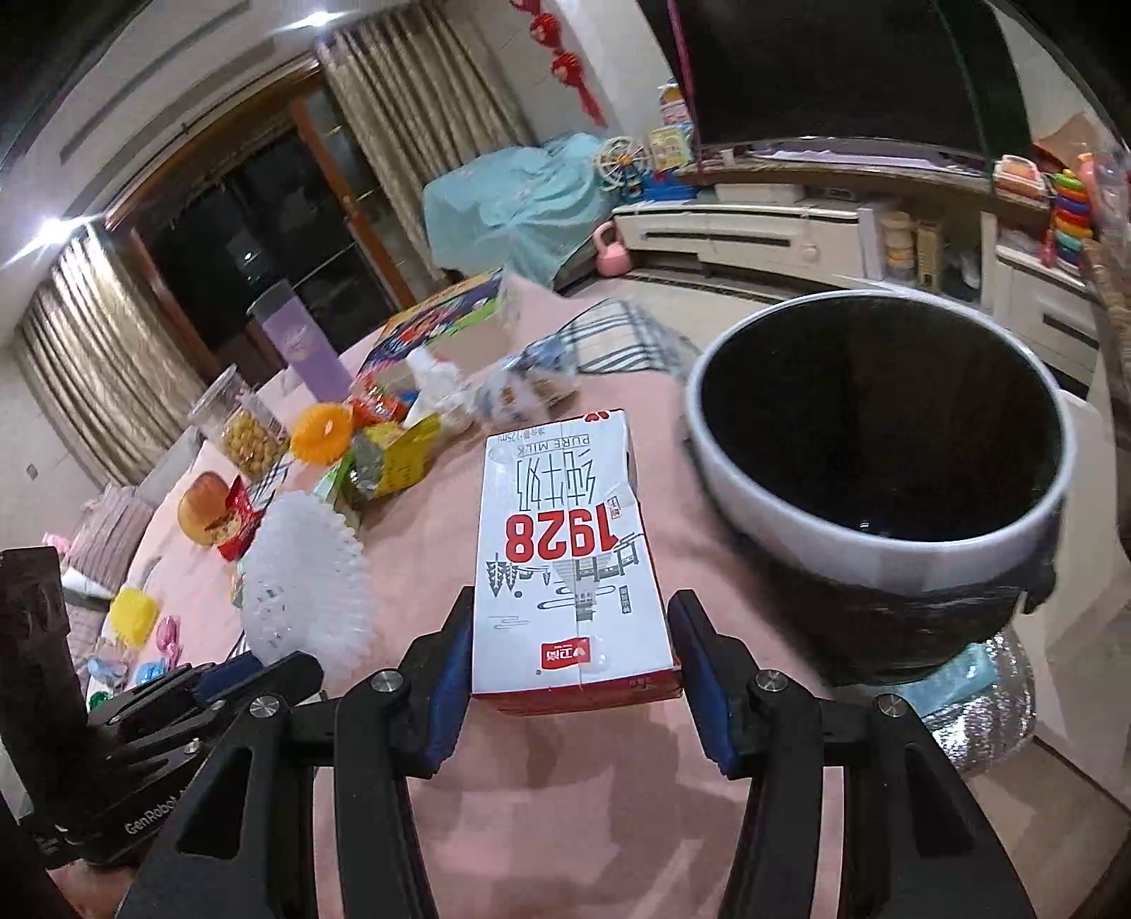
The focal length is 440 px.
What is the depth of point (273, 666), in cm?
12.5
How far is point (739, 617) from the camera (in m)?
0.148
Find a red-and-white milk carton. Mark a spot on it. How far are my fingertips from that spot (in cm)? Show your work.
Where the fingertips would meet: pixel (578, 605), depth ≈ 12.9 cm
Red-and-white milk carton: pixel (571, 626), depth ≈ 9.5 cm
Forward = object depth - fingertip depth = 9.5 - 12.9 = -3.4 cm
Right of the fingertips ≈ -0.2 cm
Down from the fingertips ≈ -0.5 cm
Straight-line distance = sqrt(forward^2 + right^2 + down^2) = sqrt((-3.4)^2 + (-0.2)^2 + (-0.5)^2) = 3.4 cm
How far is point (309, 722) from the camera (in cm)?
6.5
